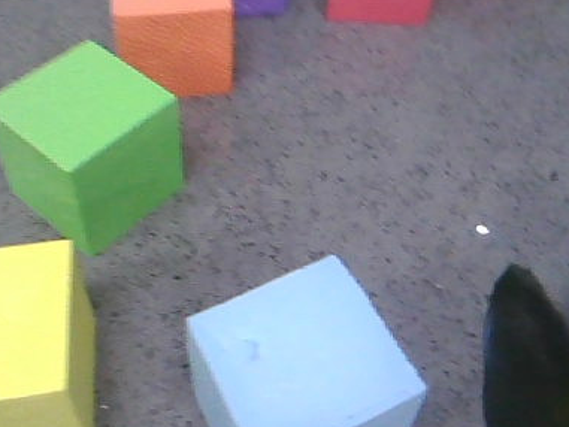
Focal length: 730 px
<question>Please give distance of point (515, 20) from the seamed blue block at pixel (300, 381). Measure in centimeters. No need to be exact. Don't use digits.</question>
<answer>Thirty-one centimetres</answer>
<question>Of point (299, 396) and point (498, 299), which has the smaller depth?</question>
<answer>Point (498, 299)</answer>
<question>Quick one: depth of point (542, 421) in centimeters? No need to be exact. Don't use digits.</question>
<answer>Nine centimetres</answer>
<question>Please report the distance between the lens and the seamed blue block at pixel (300, 381). Measure in centimeters. No need to be exact. Don't use digits.</question>
<answer>Twenty-four centimetres</answer>
